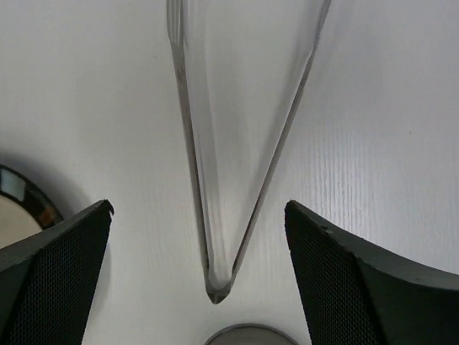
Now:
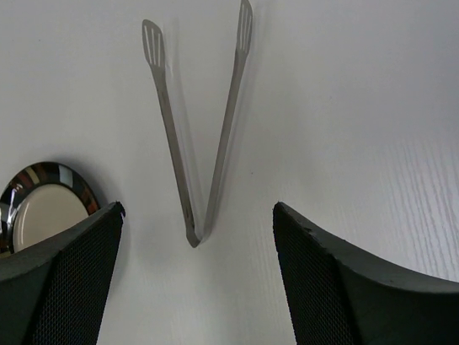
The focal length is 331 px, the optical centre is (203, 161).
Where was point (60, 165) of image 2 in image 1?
[1, 168]
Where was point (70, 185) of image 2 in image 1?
[17, 195]
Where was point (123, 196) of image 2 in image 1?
hidden
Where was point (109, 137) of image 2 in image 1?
[83, 132]
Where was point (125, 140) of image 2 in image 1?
[110, 141]
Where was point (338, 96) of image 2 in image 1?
[421, 133]
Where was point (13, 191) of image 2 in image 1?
out of view
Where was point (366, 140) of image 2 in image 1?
[444, 192]
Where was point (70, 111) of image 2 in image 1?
[17, 83]
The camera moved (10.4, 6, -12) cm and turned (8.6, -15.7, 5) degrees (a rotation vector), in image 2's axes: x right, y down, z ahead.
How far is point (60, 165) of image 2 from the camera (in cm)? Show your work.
In image 1: (1, 168)
Lens distortion: small
Without the rotation = (1, 168) rotated by (-8.6, 15.7, -5) degrees = (111, 227)
Shift in y = 227 - 165 = 62 px
Pixels from centre = 227 - 161 = 66 px
Depth = (focal length * move down - pixels from centre * move ahead) / shift = (331 * 6 - 66 * (-12)) / 62 = (1986 - (-792)) / 62 = 2778 / 62 = 44.8 cm
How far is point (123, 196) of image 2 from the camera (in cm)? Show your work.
In image 1: hidden, so can't triangulate
Estimated depth: about 43.2 cm
